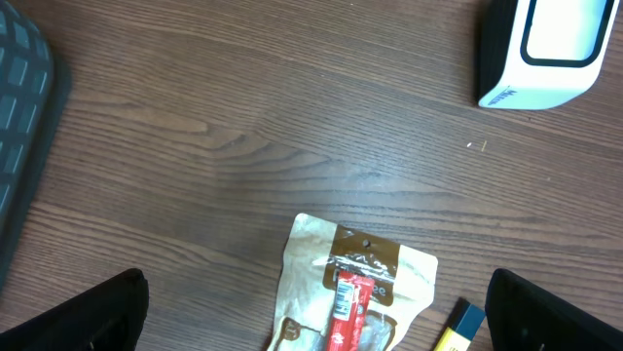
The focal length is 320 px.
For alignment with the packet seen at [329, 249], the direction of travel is right.
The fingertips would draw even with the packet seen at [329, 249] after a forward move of 18.9 cm.
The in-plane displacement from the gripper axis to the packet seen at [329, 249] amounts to 1.8 cm right and 13.8 cm down.
